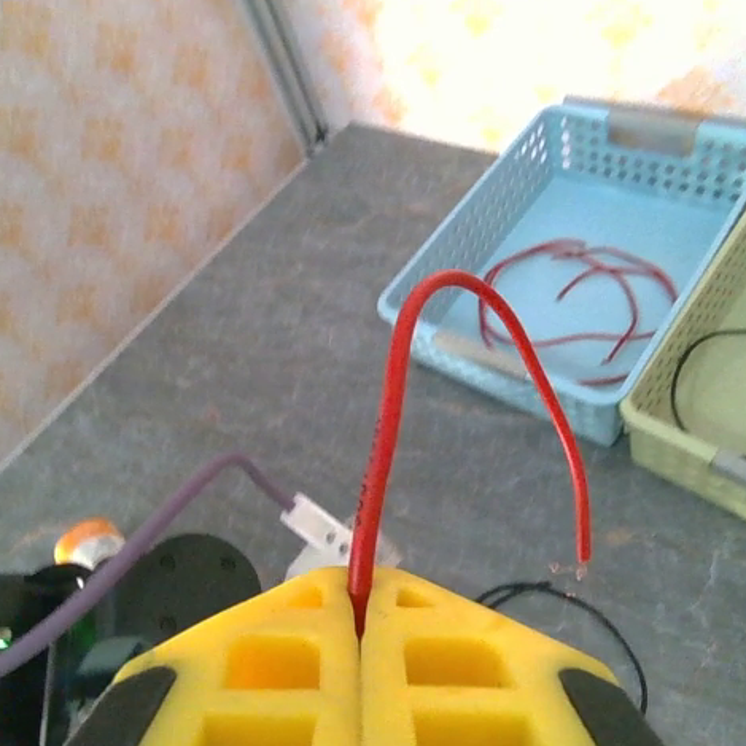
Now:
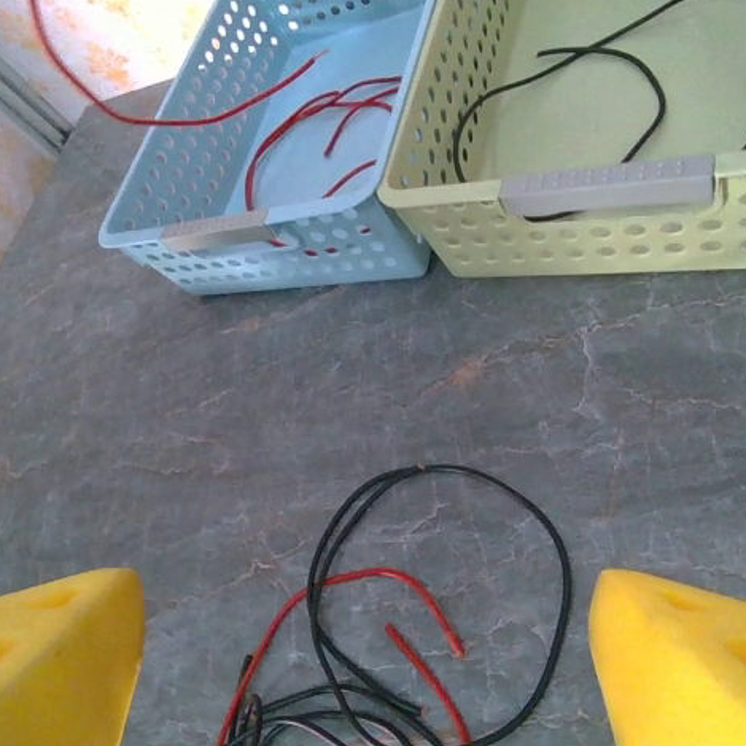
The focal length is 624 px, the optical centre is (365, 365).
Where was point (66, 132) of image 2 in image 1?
[321, 133]
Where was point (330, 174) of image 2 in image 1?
[557, 318]
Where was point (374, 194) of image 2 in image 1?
[617, 404]
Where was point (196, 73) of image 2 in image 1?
[487, 190]
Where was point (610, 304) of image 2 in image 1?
[742, 544]
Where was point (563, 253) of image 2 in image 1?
[728, 495]
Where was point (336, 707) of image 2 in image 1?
hidden
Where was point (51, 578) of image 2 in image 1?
[240, 527]
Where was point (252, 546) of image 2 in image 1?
hidden
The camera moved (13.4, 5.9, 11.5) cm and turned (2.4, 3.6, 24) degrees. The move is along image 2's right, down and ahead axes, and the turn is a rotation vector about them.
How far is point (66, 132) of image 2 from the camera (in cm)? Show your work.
Same point in image 1: (321, 133)
Lens distortion: small
Without the rotation = (321, 133) rotated by (-2.4, -3.6, -24) degrees = (198, 205)
Shift in x = 198 - 66 = 132 px
Pixels from centre = 198 - 365 = -167 px
Depth = (focal length * move right - pixels from centre * move ahead) / shift = (624 * 13.4 - (-167) * 11.5) / 132 = (8361.6 - (-1920.5)) / 132 = 10282.1 / 132 = 77.9 cm
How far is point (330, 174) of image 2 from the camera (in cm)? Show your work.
Same point in image 1: (557, 318)
Lens distortion: small
Without the rotation = (557, 318) rotated by (-2.4, -3.6, -24) degrees = (486, 280)
Shift in x = 486 - 330 = 156 px
Pixels from centre = 486 - 365 = 121 px
Depth = (focal length * move right - pixels from centre * move ahead) / shift = (624 * 13.4 - 121 * 11.5) / 156 = (8361.6 - 1391.5) / 156 = 6970.1 / 156 = 44.7 cm
